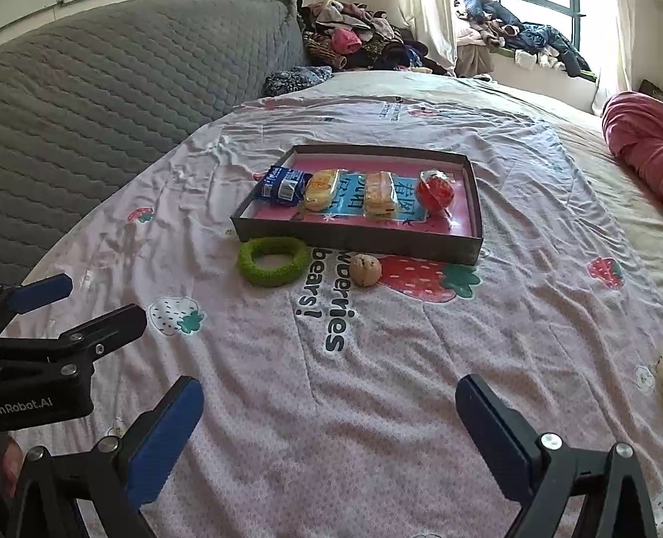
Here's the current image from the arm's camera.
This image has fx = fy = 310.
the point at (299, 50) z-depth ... 54.4 in
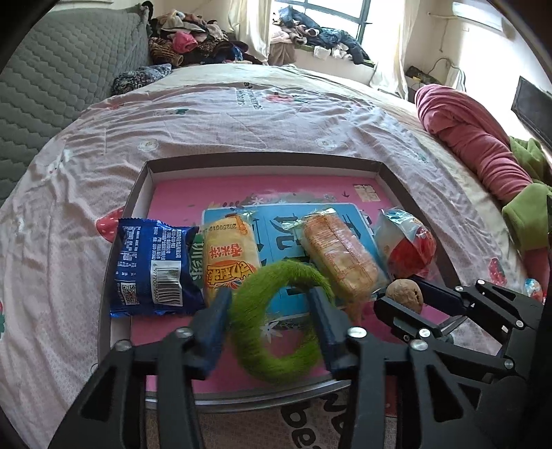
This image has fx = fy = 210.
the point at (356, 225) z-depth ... 8.4 in
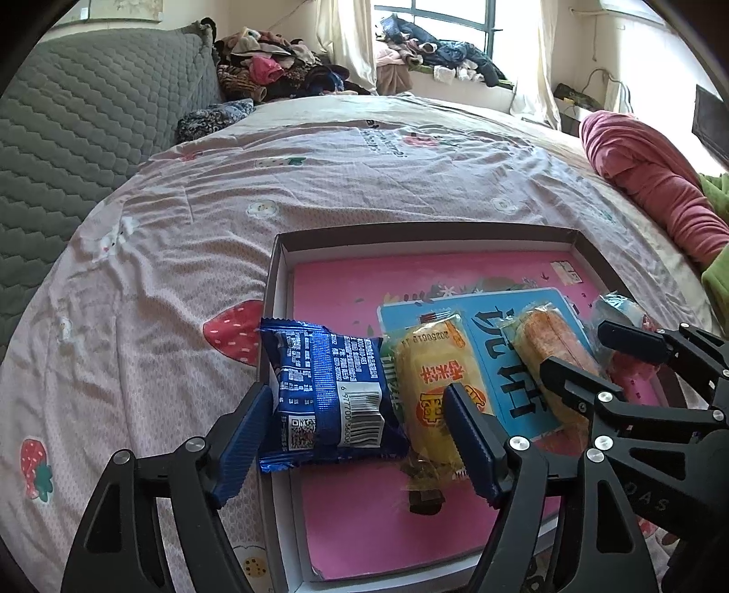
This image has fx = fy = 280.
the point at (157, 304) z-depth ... 7.5 in
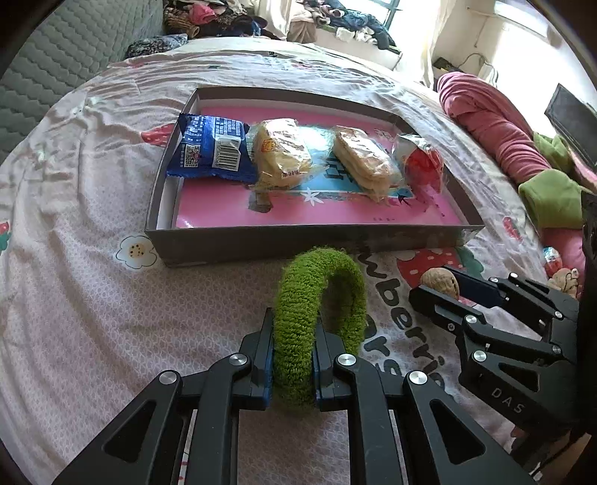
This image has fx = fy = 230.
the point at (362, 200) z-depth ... 7.7 in
